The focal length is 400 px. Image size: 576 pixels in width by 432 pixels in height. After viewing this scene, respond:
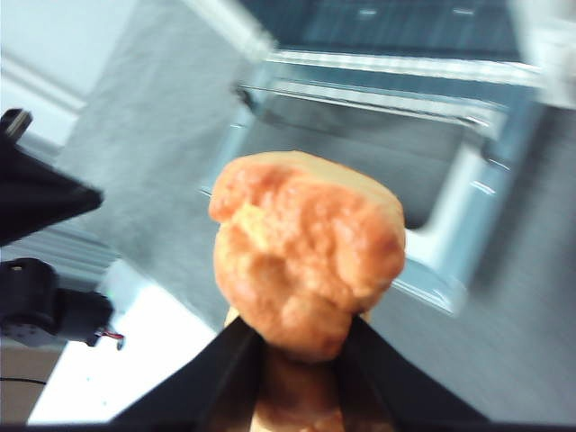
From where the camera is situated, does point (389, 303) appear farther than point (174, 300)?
No

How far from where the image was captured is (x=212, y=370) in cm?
8.2

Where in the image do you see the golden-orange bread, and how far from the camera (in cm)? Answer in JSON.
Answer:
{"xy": [305, 251], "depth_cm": 9.1}

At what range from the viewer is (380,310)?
334 millimetres

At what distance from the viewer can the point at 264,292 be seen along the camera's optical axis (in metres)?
0.088

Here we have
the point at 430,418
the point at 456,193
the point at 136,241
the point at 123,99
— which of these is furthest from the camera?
the point at 123,99

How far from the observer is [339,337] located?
0.296 feet

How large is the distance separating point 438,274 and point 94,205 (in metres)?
0.227

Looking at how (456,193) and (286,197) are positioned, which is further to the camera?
(456,193)

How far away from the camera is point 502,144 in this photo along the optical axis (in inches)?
12.57

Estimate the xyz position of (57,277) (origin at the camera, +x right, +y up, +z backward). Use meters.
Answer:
(-0.288, -0.076, -0.494)

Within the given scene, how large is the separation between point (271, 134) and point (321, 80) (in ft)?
0.295

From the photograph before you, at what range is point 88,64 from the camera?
1361mm

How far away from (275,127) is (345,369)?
40.2 centimetres

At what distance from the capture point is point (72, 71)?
1349 millimetres

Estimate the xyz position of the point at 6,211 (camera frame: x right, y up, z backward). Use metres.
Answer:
(-0.162, 0.002, -0.229)

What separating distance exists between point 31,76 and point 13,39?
0.395ft

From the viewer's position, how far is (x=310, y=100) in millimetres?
452
